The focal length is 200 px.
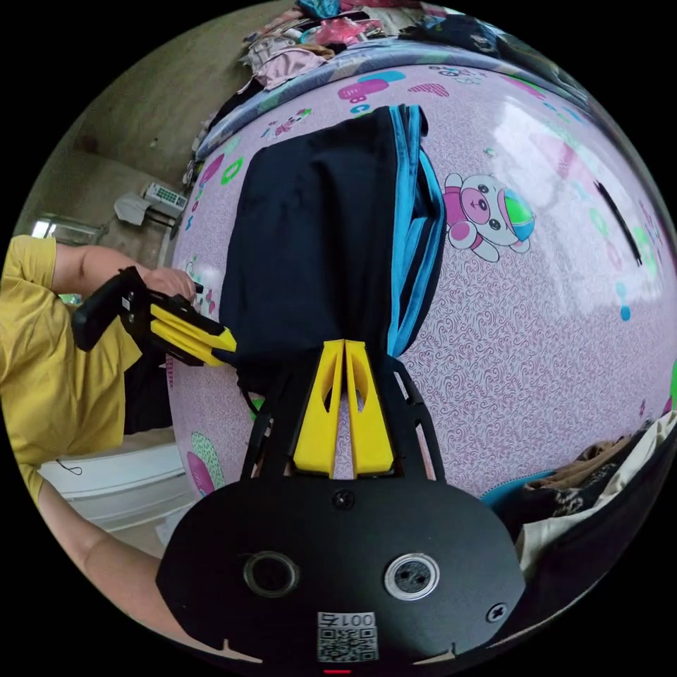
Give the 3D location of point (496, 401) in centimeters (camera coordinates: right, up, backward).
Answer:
(22.1, -7.8, -21.9)

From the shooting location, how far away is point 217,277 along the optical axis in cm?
46.3

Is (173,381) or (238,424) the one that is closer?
(238,424)

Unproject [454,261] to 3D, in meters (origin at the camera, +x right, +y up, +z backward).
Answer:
(0.170, 0.125, -0.249)

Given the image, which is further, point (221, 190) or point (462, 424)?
point (221, 190)

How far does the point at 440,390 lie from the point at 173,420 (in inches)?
34.74

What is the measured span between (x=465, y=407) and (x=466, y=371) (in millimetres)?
51

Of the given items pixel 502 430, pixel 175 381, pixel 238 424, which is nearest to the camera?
pixel 502 430

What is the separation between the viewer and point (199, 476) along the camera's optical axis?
1.673ft

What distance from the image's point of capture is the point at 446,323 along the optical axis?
0.25 m

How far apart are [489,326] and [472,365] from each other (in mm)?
60

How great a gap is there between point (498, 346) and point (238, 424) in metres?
0.52

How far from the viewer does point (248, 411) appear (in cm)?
38.8

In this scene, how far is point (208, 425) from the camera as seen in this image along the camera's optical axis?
1.512 feet

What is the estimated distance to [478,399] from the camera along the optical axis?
23.1cm

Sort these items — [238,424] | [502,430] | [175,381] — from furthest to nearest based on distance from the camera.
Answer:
[175,381], [238,424], [502,430]

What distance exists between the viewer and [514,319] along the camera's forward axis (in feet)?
0.69

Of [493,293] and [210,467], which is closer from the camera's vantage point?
[493,293]

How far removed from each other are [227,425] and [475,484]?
527 millimetres

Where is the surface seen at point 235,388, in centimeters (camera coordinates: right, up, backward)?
(-23.4, -9.5, -40.9)

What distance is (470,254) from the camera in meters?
0.24

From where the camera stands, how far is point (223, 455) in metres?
0.43

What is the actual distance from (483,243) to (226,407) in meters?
0.61
